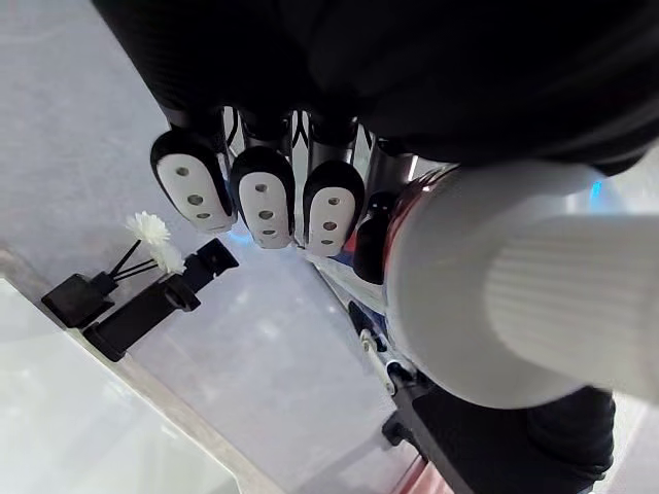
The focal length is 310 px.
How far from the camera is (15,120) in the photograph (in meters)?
0.334

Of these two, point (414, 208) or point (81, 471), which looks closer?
point (414, 208)

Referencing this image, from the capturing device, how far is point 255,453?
1.542 ft

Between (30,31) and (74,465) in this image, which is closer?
(74,465)

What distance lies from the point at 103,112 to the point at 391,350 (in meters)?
0.433

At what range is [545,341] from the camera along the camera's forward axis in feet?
0.200

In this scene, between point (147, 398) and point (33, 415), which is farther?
point (147, 398)

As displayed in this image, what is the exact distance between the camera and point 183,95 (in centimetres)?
6.5

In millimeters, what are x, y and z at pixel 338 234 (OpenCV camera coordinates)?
(1, -8, 108)

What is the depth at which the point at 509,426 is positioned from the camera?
0.517 ft

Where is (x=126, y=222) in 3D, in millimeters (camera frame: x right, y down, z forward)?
(-263, -44, 388)

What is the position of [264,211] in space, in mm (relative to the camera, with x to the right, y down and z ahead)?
(-23, -15, 98)

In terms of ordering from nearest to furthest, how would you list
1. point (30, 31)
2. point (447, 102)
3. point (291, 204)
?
1. point (447, 102)
2. point (291, 204)
3. point (30, 31)

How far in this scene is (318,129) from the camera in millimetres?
80

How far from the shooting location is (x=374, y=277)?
10.7cm

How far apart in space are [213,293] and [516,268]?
43.8 cm

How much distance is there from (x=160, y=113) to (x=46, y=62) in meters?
0.121

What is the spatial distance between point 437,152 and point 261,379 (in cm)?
47.9

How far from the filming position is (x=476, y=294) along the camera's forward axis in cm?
6.7

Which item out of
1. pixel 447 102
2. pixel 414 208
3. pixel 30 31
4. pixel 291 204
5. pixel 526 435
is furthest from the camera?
pixel 30 31

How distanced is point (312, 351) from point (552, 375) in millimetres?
472

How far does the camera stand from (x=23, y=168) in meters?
0.338

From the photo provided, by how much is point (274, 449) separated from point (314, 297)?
242mm
